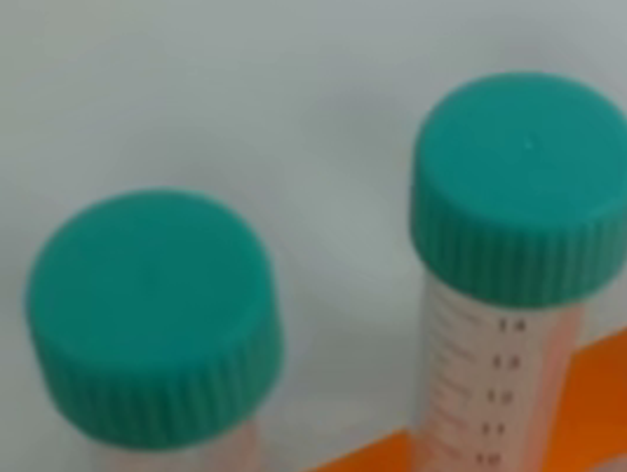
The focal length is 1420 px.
<question>How far back from the lens is the surface at (221,299)?</question>
<answer>13.7 centimetres</answer>
<question>How far off is the surface at (212,48) from whoever took this picture?</question>
<answer>36.7 centimetres</answer>
<question>Given 20 centimetres, is the surface at (602,132) nearer the camera than that? Reply YES or NO.</question>
<answer>YES</answer>
<question>Taking depth into account, what's the distance between the surface at (290,142) and the surface at (602,132)?</question>
<answer>19.5 centimetres</answer>
<question>Give me the depth of the surface at (3,137).</question>
<answer>34.4 centimetres</answer>
